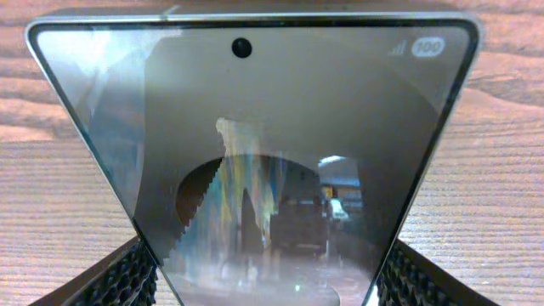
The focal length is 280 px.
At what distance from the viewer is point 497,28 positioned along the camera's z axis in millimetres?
106

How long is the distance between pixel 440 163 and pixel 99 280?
5.17 inches

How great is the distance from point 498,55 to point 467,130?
31 mm

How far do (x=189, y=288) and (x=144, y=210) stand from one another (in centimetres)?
3.5

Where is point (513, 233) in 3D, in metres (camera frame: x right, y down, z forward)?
(0.113, 0.038, 0.129)

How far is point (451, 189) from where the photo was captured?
0.409 feet

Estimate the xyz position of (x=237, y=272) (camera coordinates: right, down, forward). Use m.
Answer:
(-0.012, 0.040, 0.093)

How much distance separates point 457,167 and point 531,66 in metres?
0.048

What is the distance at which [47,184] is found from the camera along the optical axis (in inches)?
5.32

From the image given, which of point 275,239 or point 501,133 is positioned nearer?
point 275,239

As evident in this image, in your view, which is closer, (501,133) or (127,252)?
(127,252)

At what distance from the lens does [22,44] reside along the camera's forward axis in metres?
0.118

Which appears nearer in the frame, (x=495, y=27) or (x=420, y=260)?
(x=420, y=260)

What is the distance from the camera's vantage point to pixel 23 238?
14.5 centimetres

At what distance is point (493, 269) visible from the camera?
0.441 feet

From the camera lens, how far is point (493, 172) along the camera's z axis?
121 millimetres

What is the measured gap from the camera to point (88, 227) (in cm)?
14.1

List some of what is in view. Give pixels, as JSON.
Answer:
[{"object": "phone", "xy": [254, 101]}]
